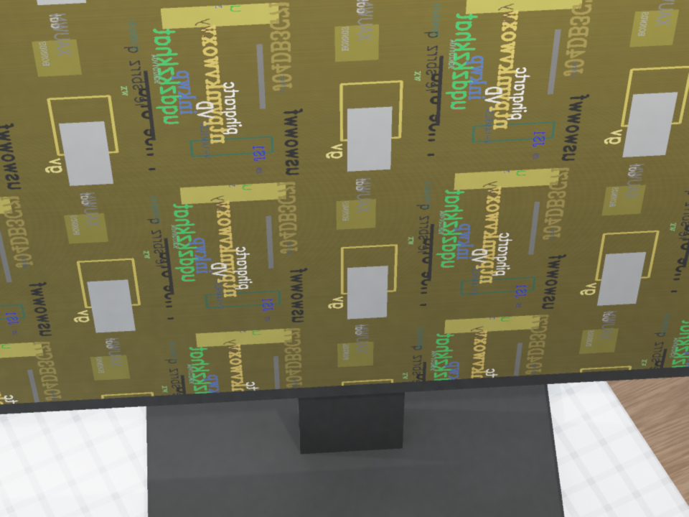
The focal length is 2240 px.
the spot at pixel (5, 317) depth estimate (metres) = 1.052
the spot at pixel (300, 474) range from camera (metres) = 1.194
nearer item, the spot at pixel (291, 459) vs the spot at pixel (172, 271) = spot at pixel (172, 271)
